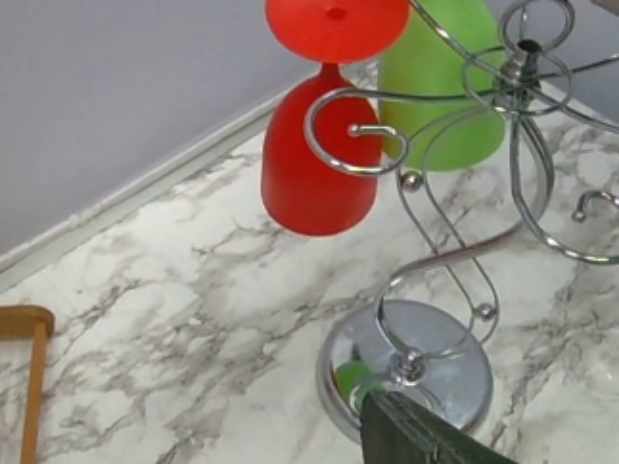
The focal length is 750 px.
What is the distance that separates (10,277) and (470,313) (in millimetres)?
437

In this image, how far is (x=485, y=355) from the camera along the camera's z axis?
667 millimetres

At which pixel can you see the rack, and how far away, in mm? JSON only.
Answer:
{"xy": [430, 372], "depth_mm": 642}

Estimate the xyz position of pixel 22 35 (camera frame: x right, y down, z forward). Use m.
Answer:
(-0.231, -0.158, 0.597)

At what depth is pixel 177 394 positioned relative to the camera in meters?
0.63

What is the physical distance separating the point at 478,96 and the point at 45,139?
1.365ft

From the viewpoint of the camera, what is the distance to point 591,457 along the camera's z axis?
0.63m

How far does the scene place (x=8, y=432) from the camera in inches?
23.35

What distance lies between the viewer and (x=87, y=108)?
0.69m

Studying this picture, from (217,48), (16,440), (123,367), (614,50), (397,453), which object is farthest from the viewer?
(614,50)

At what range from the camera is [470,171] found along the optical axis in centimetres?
82.6

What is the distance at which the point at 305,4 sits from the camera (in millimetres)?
415

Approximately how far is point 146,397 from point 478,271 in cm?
33.5

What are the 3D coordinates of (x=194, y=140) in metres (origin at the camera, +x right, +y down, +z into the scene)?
(-0.127, -0.098, 0.827)

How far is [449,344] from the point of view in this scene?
0.66 metres

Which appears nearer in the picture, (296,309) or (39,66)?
(39,66)

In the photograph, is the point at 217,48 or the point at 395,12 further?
the point at 217,48

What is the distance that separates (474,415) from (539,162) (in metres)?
0.26
